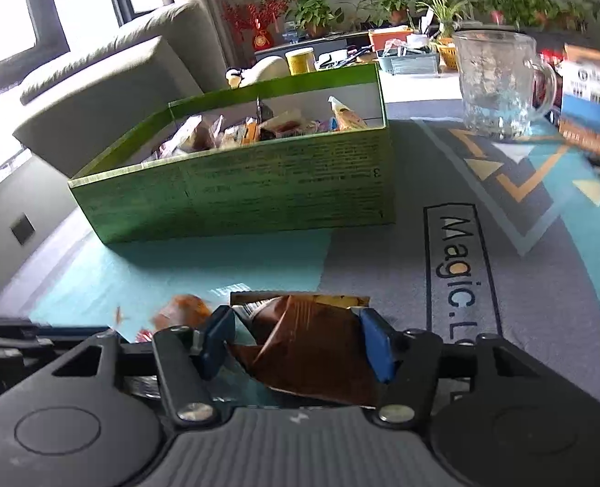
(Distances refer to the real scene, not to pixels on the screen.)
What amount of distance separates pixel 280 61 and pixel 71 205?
1000 millimetres

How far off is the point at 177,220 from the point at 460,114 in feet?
1.070

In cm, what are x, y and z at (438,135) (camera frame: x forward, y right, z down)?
(31.4, 14.0, -10.8)

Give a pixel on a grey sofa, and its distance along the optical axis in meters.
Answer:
(110, 82), 0.541 meters

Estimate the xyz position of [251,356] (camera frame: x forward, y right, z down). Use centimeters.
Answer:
(11.9, -1.7, 4.1)

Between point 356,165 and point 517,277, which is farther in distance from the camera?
point 356,165

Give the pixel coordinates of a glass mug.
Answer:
[500, 82]

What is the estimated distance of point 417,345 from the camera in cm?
8.5

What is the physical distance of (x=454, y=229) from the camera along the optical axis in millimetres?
205

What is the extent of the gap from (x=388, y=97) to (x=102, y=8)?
1739mm

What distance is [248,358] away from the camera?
0.386 ft

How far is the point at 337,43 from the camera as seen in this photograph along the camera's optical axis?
6.833 feet

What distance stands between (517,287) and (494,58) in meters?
0.210

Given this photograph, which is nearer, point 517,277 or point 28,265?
point 517,277

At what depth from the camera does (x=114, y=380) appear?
0.063 metres

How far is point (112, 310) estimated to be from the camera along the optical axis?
0.711ft

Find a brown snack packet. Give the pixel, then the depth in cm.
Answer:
[312, 349], 11.7 cm

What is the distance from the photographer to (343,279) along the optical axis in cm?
19.6

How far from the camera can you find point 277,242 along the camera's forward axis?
0.777ft

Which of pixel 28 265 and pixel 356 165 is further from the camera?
pixel 28 265
